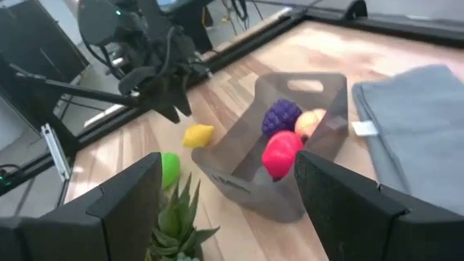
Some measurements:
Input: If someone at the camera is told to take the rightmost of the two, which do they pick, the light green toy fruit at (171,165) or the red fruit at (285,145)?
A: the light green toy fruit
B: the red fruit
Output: B: the red fruit
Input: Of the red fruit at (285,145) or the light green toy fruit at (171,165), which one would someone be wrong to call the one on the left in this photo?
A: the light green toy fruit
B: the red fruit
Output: B: the red fruit
